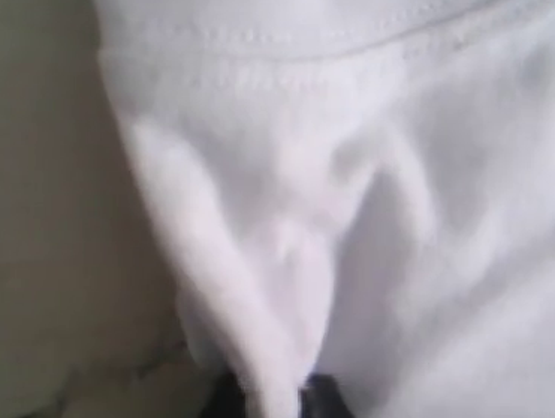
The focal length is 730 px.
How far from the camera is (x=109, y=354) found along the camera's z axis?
0.12m

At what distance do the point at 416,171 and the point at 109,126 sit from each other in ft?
0.17

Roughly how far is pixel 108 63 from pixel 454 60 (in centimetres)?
6.0

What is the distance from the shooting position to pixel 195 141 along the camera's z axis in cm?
11.2

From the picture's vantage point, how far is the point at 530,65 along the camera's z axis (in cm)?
13.7

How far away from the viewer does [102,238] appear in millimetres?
114

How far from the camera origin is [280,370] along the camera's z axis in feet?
0.36

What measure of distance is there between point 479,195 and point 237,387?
5.7cm

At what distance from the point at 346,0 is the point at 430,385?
0.219ft

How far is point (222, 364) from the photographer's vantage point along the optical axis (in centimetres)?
11.5

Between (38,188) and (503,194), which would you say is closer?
(38,188)

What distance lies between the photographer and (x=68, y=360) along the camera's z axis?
113mm

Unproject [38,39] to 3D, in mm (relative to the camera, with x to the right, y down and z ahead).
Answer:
(-35, -25, 109)

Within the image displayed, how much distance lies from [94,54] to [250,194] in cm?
3.2

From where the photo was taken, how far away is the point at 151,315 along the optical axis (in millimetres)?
118

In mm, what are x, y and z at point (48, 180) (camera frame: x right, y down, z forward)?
(-34, -4, 111)

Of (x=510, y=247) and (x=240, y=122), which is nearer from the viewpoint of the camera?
(x=240, y=122)

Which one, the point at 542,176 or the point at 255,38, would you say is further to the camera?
the point at 542,176

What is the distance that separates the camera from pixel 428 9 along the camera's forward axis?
0.13 m

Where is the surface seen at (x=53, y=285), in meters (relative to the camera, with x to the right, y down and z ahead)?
(-0.034, 0.012, 0.112)
